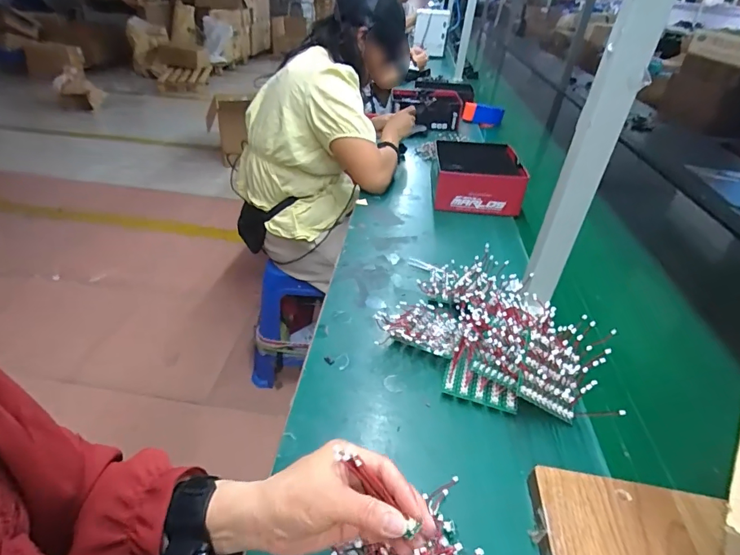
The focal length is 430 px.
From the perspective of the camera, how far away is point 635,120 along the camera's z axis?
71.66 inches

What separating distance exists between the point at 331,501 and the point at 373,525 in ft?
0.11

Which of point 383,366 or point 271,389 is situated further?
point 271,389

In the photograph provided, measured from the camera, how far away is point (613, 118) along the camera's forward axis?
1.715ft

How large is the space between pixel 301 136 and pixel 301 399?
71.9 centimetres

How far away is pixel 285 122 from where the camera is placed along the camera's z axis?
1.01 meters

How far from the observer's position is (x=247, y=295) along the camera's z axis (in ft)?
6.09

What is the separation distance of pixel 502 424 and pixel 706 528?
0.616ft

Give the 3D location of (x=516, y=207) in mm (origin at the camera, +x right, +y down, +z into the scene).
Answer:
(313, -152, 943)

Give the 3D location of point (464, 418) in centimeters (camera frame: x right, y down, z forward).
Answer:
(10.9, 16.5, 50.6)

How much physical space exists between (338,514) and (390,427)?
0.20m

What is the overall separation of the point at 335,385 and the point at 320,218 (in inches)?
27.85

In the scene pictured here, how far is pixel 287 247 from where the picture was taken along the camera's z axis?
1.18 m

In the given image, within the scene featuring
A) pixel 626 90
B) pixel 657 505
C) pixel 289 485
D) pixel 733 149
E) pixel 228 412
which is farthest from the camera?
pixel 733 149

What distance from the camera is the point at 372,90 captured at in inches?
89.64

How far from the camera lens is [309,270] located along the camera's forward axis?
122.5 cm

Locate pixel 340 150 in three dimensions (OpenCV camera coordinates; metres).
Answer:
(-0.072, -0.303, 1.013)

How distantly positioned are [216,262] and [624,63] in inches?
74.74

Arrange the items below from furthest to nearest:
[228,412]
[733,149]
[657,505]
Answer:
[733,149] > [228,412] > [657,505]

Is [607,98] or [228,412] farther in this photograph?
[228,412]

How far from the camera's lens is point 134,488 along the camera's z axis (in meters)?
0.32

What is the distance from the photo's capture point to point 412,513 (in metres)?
0.29

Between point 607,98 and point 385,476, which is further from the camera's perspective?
point 607,98
